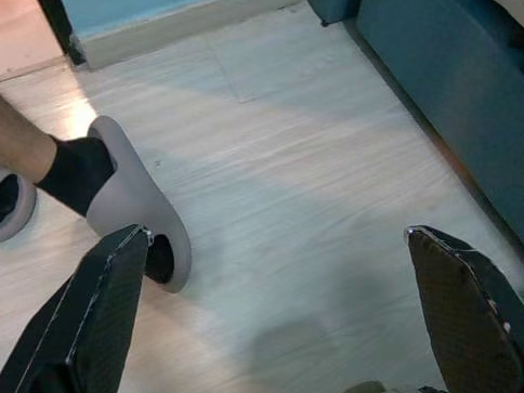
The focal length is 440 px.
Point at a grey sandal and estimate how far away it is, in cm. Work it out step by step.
Pixel: (130, 199)
Opposite edges: (96, 231), (159, 190)
Span in the image = √((159 - 96)² + (231 - 190)²) = 75 px
Actual span ≈ 9.3 cm
Depth = focal length · actual span / span in the image = 440 · 9.3 / 75 = 54.6 cm
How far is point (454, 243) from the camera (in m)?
0.09
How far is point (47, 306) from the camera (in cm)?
7.6
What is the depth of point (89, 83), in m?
0.74
